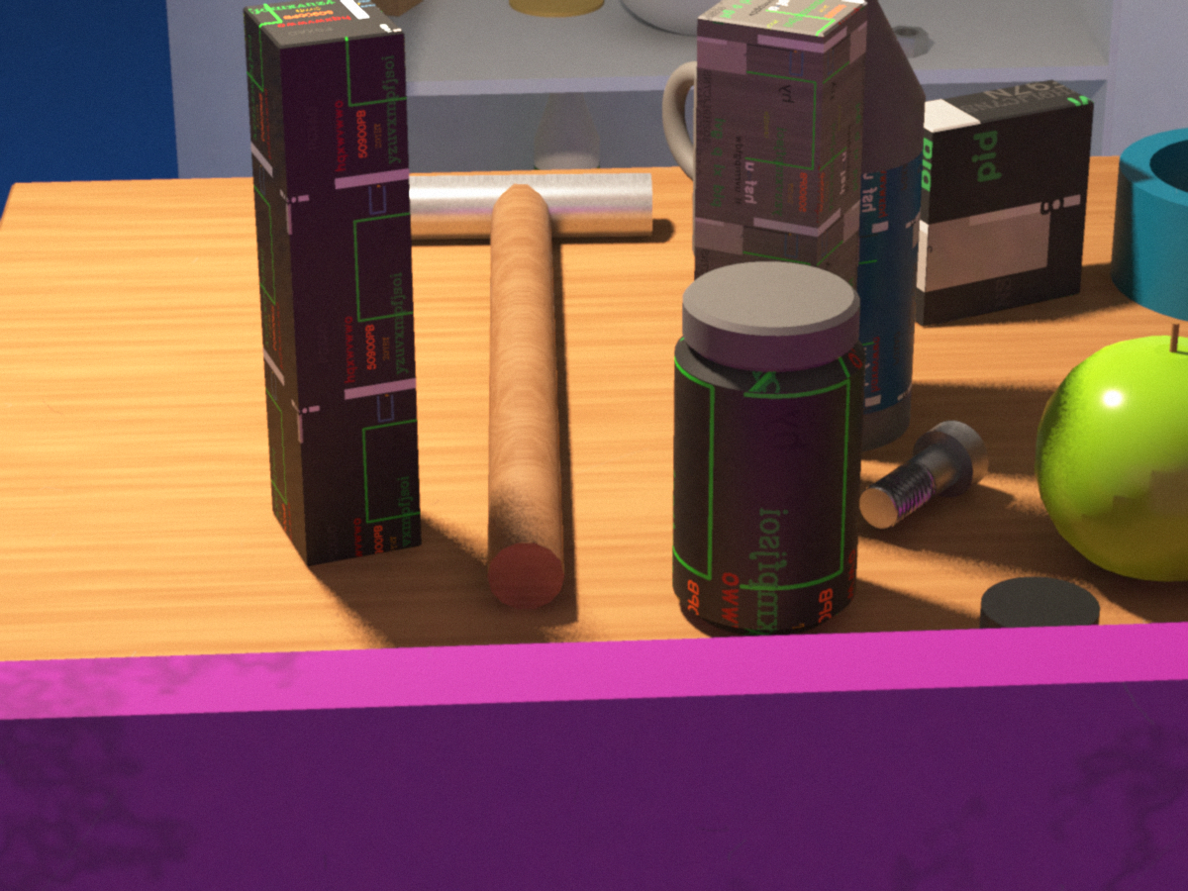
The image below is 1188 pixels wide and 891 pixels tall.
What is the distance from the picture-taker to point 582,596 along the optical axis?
974mm

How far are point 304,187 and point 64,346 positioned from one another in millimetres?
252

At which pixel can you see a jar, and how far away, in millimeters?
(767, 447), 913 millimeters

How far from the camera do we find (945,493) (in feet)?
3.40

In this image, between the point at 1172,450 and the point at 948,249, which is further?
the point at 948,249

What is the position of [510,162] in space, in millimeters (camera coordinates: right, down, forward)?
(-79, -268, 2812)

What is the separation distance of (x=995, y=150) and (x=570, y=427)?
205 mm

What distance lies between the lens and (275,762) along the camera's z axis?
1.704ft

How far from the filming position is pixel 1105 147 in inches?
98.69

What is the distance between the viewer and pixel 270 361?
0.99 metres

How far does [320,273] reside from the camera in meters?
0.95

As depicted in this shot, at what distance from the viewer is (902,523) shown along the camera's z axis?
3.345 feet

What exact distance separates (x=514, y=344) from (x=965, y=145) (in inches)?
7.67

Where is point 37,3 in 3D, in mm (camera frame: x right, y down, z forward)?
(-667, -530, 3549)

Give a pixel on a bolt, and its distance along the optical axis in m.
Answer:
(928, 474), 1.014 m

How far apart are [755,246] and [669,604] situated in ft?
0.40

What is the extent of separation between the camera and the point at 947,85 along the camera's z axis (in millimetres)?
2804

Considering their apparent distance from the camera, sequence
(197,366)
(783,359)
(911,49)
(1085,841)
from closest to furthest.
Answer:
1. (1085,841)
2. (783,359)
3. (197,366)
4. (911,49)

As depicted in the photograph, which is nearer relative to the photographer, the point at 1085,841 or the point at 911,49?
the point at 1085,841
